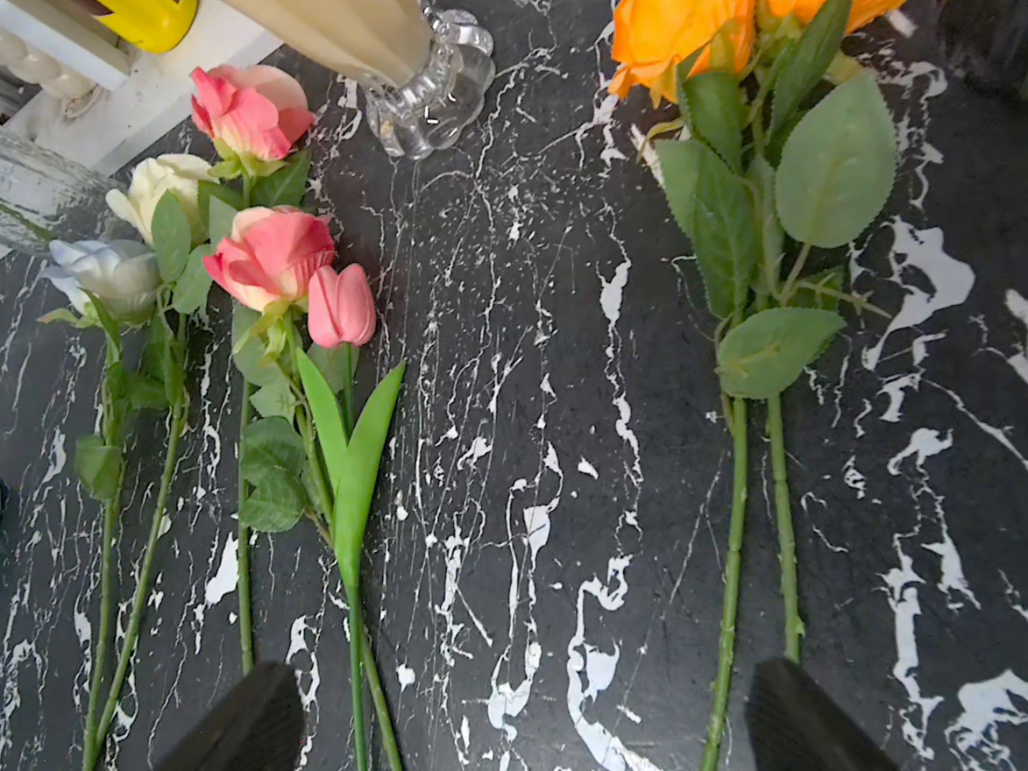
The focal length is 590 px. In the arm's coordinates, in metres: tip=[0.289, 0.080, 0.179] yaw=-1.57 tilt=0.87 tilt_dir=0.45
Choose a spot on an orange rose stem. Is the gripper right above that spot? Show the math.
Orange rose stem: pixel (734, 403)
Going straight down, the gripper lands at: (718, 608)
Error right in the picture ≈ 0.015 m
Error up in the picture ≈ 0.074 m
Picture right, in the arm's axes = (cos(yaw), sin(yaw)) = (cos(-1.57), sin(-1.57)) = (0.001, -1.000)
Picture up, in the arm's axes = (-sin(yaw), cos(yaw)) = (1.000, 0.001)
Move = error right × picture right + error up × picture up = 0.015 × (0.001, -1.000) + 0.074 × (1.000, 0.001) = (0.074, -0.015) m
Target = tip + move = (0.289, 0.080) + (0.074, -0.015) = (0.363, 0.065) m
Distance to move = √(0.074² + (-0.015)²) = 0.076 m
Lined up (within 0.02 m)? 0.076 ≥ 0.02, so no
